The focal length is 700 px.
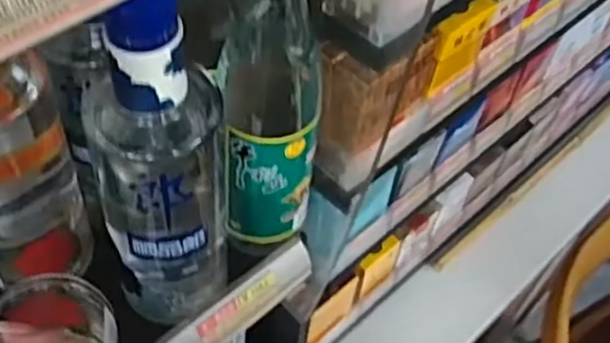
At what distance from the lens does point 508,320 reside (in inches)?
58.37

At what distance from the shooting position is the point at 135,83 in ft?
1.013

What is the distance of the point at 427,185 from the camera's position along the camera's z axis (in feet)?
2.206

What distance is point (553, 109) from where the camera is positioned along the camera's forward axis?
883 mm

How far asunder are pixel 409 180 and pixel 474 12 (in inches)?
7.60

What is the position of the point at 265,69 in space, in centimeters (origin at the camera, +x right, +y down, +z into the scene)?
(-2.1, -5.5, 37.4)

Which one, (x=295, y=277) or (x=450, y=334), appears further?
(x=450, y=334)

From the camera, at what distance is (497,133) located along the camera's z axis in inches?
29.07

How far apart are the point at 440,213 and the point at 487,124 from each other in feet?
0.458

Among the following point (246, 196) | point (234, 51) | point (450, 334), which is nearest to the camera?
point (234, 51)

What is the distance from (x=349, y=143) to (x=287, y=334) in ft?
1.011

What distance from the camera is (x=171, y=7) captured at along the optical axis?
0.971 feet

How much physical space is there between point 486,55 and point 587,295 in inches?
56.64

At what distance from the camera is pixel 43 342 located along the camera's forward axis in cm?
30.2

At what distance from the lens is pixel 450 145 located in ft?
2.150

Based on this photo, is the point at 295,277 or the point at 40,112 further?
the point at 295,277

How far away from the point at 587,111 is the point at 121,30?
0.828m

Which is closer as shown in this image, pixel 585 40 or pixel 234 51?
pixel 234 51

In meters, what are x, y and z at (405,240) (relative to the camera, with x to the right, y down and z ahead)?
(0.106, 0.071, 0.765)

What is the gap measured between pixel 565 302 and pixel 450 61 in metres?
0.553

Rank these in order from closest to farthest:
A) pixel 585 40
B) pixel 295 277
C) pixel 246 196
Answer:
pixel 246 196 < pixel 295 277 < pixel 585 40

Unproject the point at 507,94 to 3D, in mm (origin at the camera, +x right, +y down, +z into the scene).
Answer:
(194, -75, 679)

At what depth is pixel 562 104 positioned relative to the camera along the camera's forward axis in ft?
2.933
